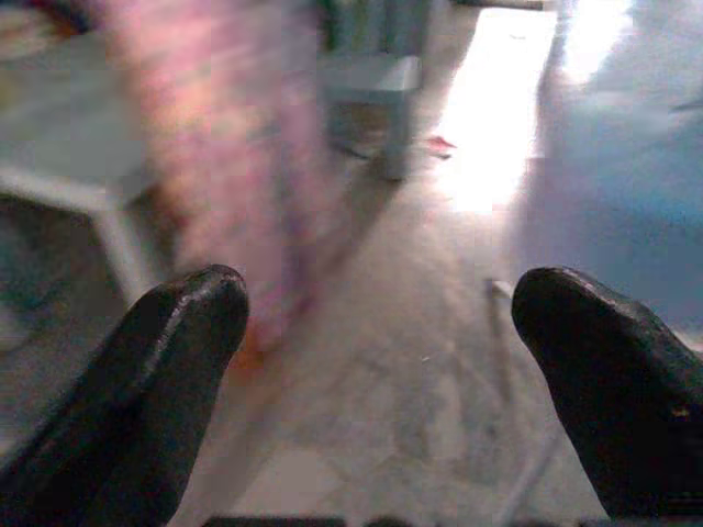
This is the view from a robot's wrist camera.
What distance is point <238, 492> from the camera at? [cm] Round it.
Estimated at 77 centimetres.
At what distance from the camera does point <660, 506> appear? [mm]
Estimated at 62 millimetres.
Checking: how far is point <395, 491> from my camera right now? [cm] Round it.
The camera is 77 centimetres from point <395, 491>.
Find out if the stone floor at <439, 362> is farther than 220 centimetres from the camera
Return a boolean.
False
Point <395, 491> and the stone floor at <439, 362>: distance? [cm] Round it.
Close to 26 centimetres.
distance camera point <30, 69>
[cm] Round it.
The depth is 86 centimetres.
